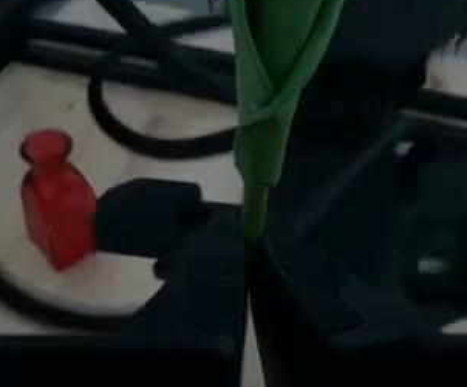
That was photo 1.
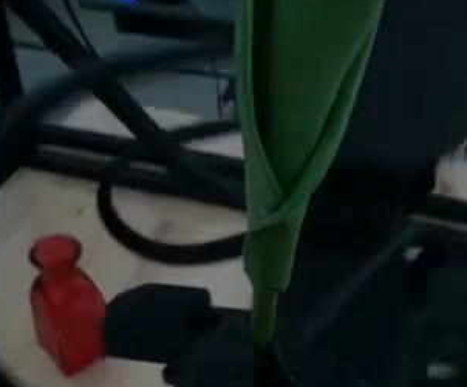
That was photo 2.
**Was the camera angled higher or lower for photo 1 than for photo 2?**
lower

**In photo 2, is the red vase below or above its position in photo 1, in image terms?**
below

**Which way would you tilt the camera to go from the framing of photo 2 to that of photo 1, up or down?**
down

